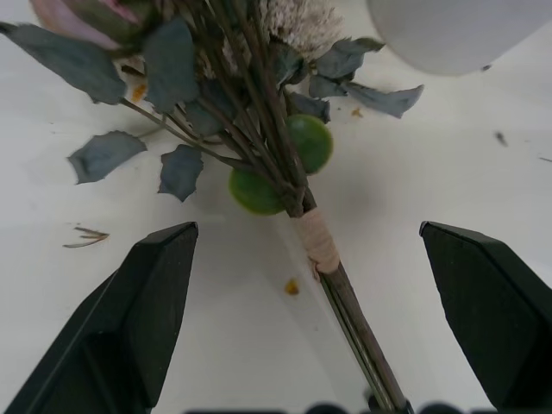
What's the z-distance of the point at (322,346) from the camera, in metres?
Depth: 0.15 m.

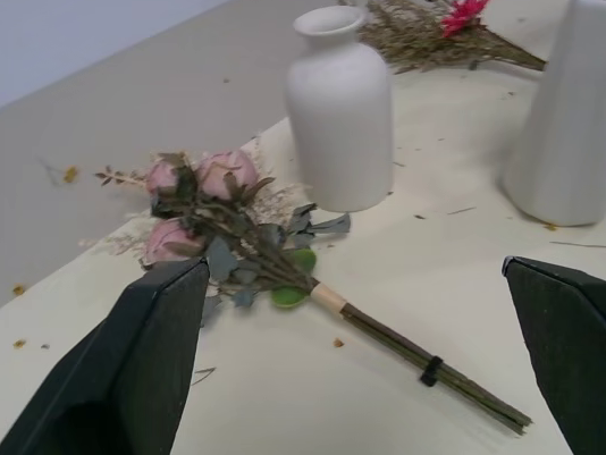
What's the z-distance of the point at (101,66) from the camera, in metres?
Depth: 0.68 m.

